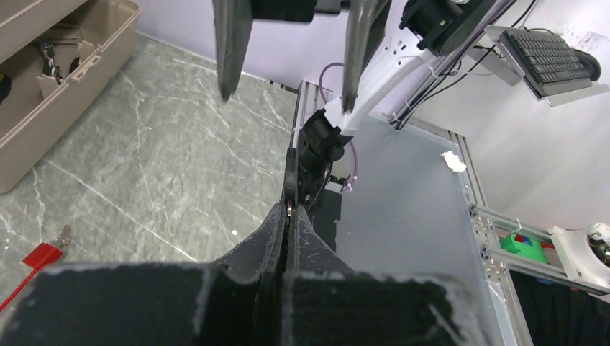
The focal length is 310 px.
I'm trying to figure out if the spot at pixel column 483, row 102 or the spot at pixel column 487, row 173 is closer to the camera. Which?
the spot at pixel column 483, row 102
quick check: the spot at pixel column 143, row 170 or the spot at pixel column 200, row 76 closer to cam?
That's the spot at pixel column 143, row 170.
For this image, determine the depth of the spot at pixel column 337, row 189. In mm, please.
Around 683 mm.
From the camera's point of view, is the spot at pixel column 273, row 62 more than 530 mm away? Yes or no?
Yes
How far off is the spot at pixel column 471, row 128 from whoever took this picture? In mm, please.
About 1081 mm from the camera.
Quick check: how far is the spot at pixel column 273, row 62 from the spot at pixel column 471, row 128? In mm, please.
Best guess: 729 mm.
Give me the direct distance from the spot at pixel column 483, row 102 to the spot at pixel column 337, row 189. In mm, please.
Close to 659 mm.
How far would I have to move to get from the spot at pixel column 487, row 173 to the spot at pixel column 200, row 76 in a straight line? In mm, please.
Just about 1143 mm.
